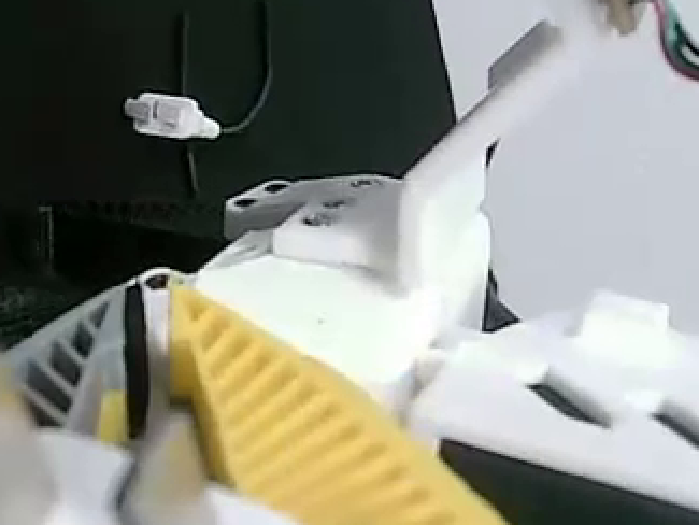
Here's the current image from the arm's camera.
What depth does the camera see the spot at pixel (102, 338) at? Use a full sentence.
Answer: Relative to the camera, the spot at pixel (102, 338) sits at a depth of 11.5 cm.
How far from the camera would you say the spot at pixel (194, 74) is? Use a full sentence.
Answer: The photo places the spot at pixel (194, 74) at a depth of 36.0 cm.
Say the depth of the spot at pixel (76, 476). Use a full sentence.
Answer: In this image, the depth of the spot at pixel (76, 476) is roughly 9.3 cm.
For the spot at pixel (97, 29) and the spot at pixel (263, 461), how much farther from the camera is the first? Use a full sentence.
Answer: Depth-wise, the spot at pixel (97, 29) exceeds the spot at pixel (263, 461) by 21.1 cm.
The spot at pixel (102, 149) is it farther from camera than the spot at pixel (297, 155)? Write 1 for yes and 0 for no.
Answer: 0
